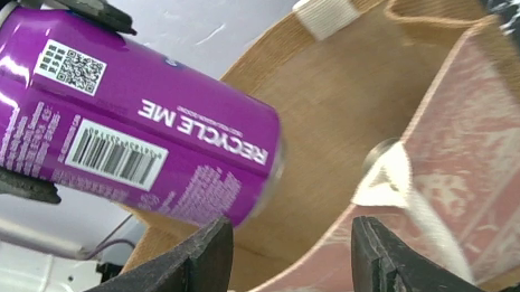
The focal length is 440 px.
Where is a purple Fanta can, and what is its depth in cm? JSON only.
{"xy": [71, 103], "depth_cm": 14.6}
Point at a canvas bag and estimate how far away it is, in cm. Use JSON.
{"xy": [390, 57], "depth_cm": 36.4}
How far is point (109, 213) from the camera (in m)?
0.900
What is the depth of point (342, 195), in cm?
47.8
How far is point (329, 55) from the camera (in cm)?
36.1
